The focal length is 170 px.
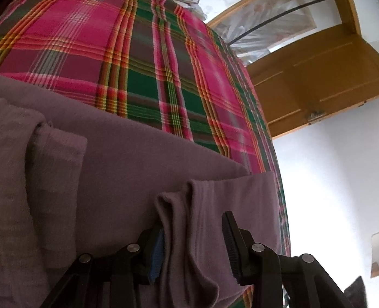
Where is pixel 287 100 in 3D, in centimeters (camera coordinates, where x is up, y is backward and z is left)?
(49.0, -124.1, -84.0)

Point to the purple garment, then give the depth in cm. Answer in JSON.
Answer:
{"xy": [122, 154], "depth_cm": 10.6}

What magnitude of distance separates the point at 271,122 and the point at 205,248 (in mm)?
1425

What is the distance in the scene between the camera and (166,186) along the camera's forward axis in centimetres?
12.7

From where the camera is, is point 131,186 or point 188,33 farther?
point 188,33

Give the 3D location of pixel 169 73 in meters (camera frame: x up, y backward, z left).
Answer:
(0.106, -0.201, 0.026)

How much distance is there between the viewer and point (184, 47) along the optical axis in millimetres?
264

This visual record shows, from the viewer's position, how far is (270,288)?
0.042 m

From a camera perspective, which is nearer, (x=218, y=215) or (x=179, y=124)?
(x=218, y=215)

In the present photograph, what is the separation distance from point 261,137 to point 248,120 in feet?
0.193

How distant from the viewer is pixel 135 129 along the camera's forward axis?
4.56 inches

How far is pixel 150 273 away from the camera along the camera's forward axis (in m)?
0.062

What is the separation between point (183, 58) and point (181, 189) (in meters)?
0.211

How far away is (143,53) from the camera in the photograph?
7.15 inches

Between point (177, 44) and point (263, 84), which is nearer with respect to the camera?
point (177, 44)

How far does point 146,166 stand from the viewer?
0.385 ft

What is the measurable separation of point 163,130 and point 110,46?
12.2 cm

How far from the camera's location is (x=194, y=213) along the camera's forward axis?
4.97 inches
